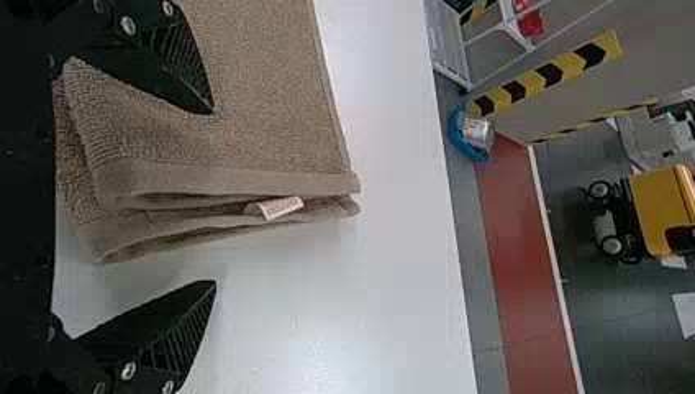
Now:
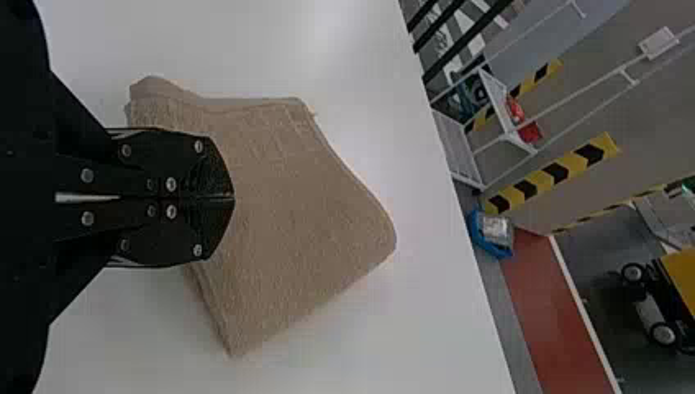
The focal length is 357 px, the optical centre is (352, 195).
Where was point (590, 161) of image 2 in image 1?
[588, 64]
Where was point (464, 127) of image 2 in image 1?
[460, 16]
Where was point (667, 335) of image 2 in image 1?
[615, 246]
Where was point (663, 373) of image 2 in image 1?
[601, 277]
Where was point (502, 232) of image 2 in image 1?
[482, 134]
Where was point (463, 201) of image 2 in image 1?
[446, 98]
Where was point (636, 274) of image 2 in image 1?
[602, 191]
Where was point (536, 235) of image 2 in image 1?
[516, 144]
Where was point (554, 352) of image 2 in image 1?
[511, 253]
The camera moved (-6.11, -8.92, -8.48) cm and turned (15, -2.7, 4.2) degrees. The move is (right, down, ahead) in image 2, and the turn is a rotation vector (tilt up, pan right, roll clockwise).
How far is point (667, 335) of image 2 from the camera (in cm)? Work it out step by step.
In image 1: (615, 246)
Lens distortion: small
Without the rotation = (615, 246) rotated by (-15, 2.7, -4.2) degrees = (669, 328)
Disparity in y = 328 - 335 = -7 px, too small to triangulate
Depth by eye ~ 291.8 cm
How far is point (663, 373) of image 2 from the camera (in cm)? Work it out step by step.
In image 1: (601, 277)
Lens distortion: small
Without the rotation = (601, 277) rotated by (-15, 2.7, -4.2) degrees = (663, 367)
Disparity in y = 367 - 373 = -6 px, too small to triangulate
Depth by eye ~ 282.6 cm
